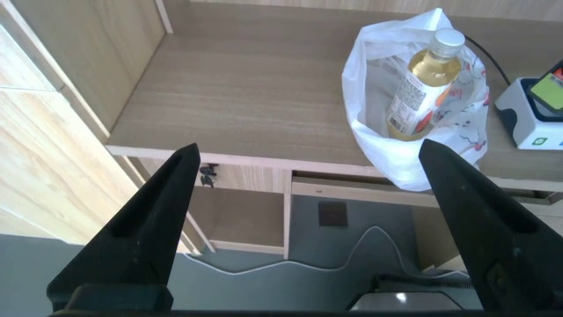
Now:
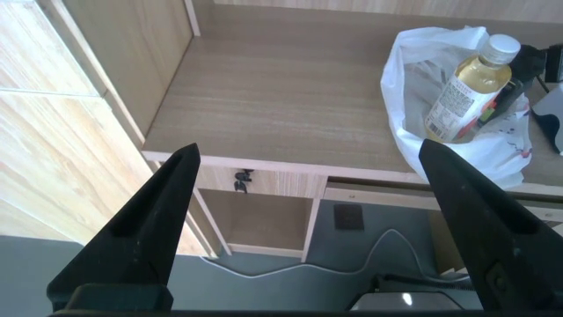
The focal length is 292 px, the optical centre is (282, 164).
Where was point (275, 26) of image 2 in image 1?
[248, 24]
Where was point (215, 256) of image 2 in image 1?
[199, 253]
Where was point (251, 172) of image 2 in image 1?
[216, 166]
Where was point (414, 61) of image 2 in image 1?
[381, 56]
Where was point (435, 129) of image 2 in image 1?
[394, 123]
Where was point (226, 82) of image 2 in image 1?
[194, 78]
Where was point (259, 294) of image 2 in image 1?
[242, 291]
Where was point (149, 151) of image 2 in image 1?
[115, 145]
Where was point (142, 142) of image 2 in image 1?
[107, 136]
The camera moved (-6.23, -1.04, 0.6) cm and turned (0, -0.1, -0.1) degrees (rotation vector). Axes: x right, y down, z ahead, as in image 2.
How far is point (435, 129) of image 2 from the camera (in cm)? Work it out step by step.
Match in image 1: (394, 123)
Lens distortion: small
Without the rotation = (394, 123) rotated by (0, 0.1, 0.1) degrees = (395, 123)
Shift in x = 395 - 435 = -40 px
Pixels from centre = 395 - 282 = 113 px
Depth = (focal length · move right - pixels from centre · move ahead) / shift = (292 · (-6.23) - 113 · 0.6) / (-40) = (-1819.16 - 67.8) / (-40) = -1886.96 / (-40) = 47.2 cm
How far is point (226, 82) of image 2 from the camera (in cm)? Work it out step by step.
Match in image 1: (194, 78)
Lens distortion: small
Without the rotation = (194, 78) rotated by (0, 0.1, 0.1) degrees = (195, 78)
Shift in x = 195 - 226 = -31 px
Pixels from centre = 195 - 282 = -87 px
Depth = (focal length · move right - pixels from centre · move ahead) / shift = (292 · (-6.23) - (-87) · 0.6) / (-31) = (-1819.16 - (-52.2)) / (-31) = -1766.96 / (-31) = 57.0 cm
